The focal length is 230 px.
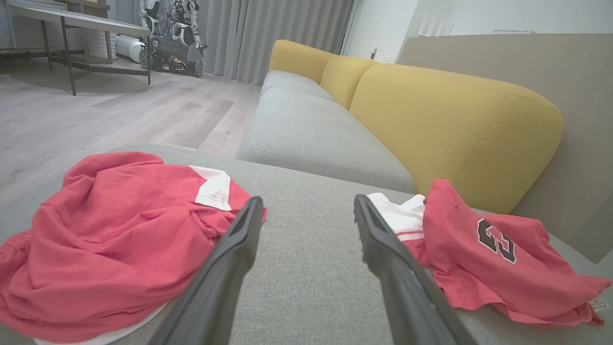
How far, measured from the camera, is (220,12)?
301.8cm

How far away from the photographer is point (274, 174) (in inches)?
17.49

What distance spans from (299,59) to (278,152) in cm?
237.5

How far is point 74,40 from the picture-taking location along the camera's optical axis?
89.54 inches

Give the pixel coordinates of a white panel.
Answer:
(380,28)

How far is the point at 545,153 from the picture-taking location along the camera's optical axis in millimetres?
645

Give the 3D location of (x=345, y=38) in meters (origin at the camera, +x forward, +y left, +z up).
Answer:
(3.206, -0.541, 2.010)

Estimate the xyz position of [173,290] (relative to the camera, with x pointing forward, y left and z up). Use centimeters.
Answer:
(17.7, 10.2, -8.3)

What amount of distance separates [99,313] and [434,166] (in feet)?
2.682

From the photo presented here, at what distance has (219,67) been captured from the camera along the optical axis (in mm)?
3328

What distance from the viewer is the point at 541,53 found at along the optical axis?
2.514 ft

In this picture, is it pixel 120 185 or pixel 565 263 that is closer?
pixel 120 185

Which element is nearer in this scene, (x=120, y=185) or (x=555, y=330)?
(x=120, y=185)

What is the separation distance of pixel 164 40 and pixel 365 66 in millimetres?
2411

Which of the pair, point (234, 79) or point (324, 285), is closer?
point (324, 285)

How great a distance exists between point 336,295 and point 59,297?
21.9cm

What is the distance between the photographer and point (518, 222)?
0.364 metres

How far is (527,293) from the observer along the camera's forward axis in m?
0.266
